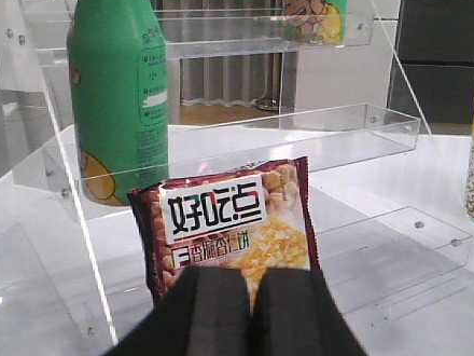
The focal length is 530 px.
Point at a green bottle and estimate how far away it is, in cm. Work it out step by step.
Position in the image: (115, 42)
Opposite edges: (70, 80), (166, 73)
Apparent size = sqrt((166 - 70)^2 + (80 - 73)^2) = 96 px
Physical size ≈ 6.3 cm
Depth = focal length * physical size / apparent size = 530 * 6.3 / 96 = 34.8 cm
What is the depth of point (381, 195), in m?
0.67
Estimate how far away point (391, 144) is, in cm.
51.6
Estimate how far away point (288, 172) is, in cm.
39.8
